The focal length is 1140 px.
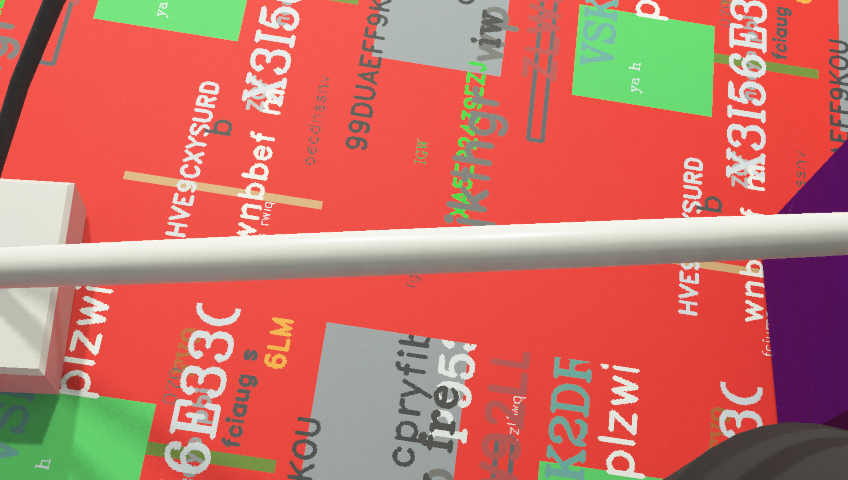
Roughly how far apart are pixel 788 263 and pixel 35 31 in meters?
0.290

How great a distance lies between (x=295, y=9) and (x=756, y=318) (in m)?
0.238

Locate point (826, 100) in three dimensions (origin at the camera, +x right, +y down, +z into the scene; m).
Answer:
(0.181, -0.063, 0.513)

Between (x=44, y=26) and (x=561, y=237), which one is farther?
(x=44, y=26)

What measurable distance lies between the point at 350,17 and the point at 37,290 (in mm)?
183

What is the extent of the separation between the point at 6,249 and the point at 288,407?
0.681 ft

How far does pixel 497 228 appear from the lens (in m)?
0.216

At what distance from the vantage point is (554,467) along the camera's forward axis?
0.438 m

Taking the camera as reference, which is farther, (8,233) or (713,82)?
(713,82)

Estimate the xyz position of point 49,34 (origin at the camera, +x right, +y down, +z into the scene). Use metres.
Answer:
(-0.117, -0.064, 0.359)

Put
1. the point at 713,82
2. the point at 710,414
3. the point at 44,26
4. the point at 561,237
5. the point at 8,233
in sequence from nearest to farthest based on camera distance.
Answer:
1. the point at 561,237
2. the point at 44,26
3. the point at 8,233
4. the point at 710,414
5. the point at 713,82

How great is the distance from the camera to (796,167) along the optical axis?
49.8 centimetres

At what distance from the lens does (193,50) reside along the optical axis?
1.616ft

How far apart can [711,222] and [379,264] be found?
0.065 m

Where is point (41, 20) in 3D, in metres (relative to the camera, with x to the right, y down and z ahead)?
(-0.118, -0.068, 0.354)

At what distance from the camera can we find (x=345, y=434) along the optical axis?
43.5 cm

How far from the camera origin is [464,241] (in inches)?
8.45

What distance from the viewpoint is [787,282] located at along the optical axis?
44.9cm

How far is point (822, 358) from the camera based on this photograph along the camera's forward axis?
413mm

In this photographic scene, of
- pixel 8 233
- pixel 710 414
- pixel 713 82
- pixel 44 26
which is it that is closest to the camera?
pixel 44 26

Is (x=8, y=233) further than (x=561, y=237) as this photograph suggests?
Yes

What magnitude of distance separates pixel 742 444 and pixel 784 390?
0.211 metres

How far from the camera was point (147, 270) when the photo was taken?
22.6 cm
